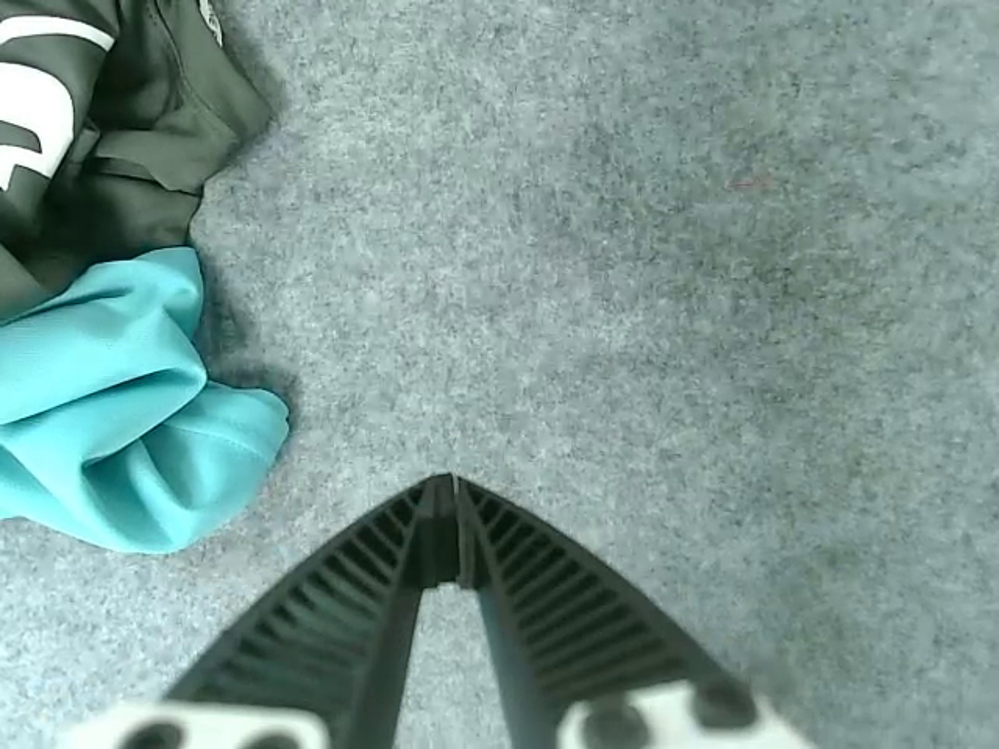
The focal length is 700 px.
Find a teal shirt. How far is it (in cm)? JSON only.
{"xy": [130, 453], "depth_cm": 22.6}
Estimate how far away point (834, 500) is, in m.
0.25
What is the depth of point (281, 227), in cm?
26.0
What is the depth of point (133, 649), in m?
0.28
